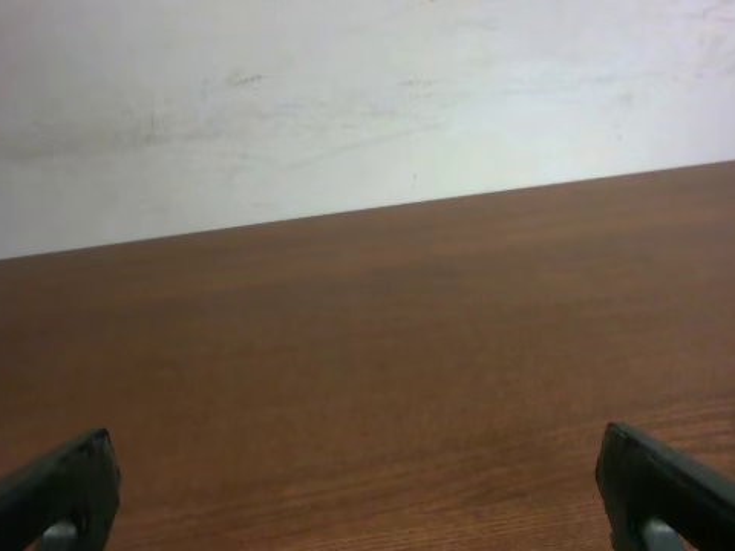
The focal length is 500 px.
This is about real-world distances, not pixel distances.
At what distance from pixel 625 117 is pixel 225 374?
56.4 cm

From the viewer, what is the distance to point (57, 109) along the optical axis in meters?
0.538

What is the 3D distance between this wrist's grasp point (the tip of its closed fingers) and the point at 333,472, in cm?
22.0

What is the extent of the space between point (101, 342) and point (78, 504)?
0.403 meters

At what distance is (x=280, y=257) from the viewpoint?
0.545m

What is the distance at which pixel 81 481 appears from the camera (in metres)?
0.082

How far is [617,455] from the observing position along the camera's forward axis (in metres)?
0.089

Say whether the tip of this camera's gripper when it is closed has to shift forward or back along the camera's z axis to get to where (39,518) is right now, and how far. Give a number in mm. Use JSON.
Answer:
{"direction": "back", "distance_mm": 24}

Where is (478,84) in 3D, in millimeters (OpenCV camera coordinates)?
(129, -222, 580)

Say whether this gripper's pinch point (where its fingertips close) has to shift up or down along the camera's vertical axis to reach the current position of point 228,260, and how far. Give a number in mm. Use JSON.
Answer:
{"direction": "up", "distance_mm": 50}

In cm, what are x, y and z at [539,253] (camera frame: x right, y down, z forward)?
(17.4, -2.2, 50.3)

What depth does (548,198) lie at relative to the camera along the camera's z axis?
24.26 inches

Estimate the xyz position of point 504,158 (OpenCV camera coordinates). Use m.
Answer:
(0.173, -0.148, 0.629)

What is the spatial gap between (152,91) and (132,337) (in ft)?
0.914

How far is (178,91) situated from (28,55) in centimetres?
15.2

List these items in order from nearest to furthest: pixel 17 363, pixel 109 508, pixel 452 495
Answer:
pixel 109 508
pixel 452 495
pixel 17 363

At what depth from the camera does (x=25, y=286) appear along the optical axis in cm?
54.4

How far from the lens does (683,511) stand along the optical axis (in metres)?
0.071

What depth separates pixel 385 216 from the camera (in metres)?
0.612

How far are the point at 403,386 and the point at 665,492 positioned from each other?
0.286m

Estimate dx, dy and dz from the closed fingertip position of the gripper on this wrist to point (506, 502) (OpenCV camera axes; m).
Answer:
(0.078, 0.090, 0.175)

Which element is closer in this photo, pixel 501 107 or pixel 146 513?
pixel 146 513

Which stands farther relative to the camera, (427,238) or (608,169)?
(608,169)

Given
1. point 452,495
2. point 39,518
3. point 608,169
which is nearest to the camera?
point 39,518

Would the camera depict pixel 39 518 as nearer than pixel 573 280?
Yes

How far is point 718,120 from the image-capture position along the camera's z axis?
0.638 meters

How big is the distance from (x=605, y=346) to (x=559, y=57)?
371mm
